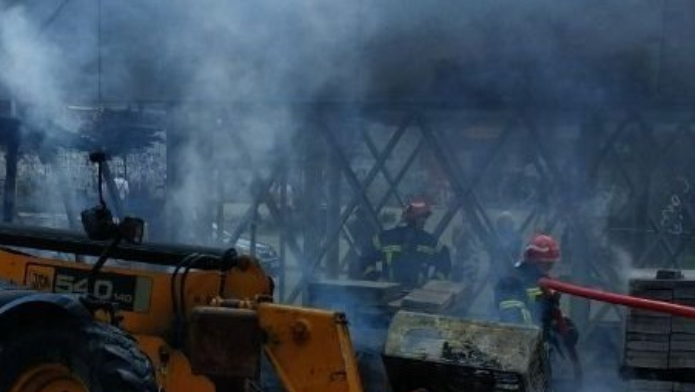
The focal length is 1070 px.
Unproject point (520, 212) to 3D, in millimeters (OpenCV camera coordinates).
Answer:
(2328, 210, 14767)

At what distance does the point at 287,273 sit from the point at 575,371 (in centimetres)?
448

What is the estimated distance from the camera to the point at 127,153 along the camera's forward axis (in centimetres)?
1087

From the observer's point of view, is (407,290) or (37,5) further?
(37,5)

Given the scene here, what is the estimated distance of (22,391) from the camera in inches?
217

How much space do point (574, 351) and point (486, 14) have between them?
3.30 meters

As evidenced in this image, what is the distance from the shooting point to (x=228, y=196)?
1269cm

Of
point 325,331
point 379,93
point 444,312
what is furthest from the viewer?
point 379,93

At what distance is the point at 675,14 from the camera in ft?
29.5

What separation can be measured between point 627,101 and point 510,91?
3.19ft

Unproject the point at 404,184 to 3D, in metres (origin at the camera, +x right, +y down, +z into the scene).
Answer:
(0.96, -0.20, 18.32)

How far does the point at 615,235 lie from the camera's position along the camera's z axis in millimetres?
12721

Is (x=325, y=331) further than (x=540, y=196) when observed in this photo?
No

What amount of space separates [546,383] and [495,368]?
0.57m

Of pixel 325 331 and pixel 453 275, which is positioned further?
pixel 453 275

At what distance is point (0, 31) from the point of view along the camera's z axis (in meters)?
10.8

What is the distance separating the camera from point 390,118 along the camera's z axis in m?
10.2

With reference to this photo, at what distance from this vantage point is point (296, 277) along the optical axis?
11.2 metres

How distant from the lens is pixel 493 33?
9437 millimetres

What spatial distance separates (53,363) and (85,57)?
5718 millimetres

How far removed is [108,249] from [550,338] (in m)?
3.02

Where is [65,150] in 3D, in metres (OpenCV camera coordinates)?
(-2.70, -0.43, 10.06)

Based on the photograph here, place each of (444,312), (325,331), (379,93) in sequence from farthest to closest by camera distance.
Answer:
(379,93) → (444,312) → (325,331)
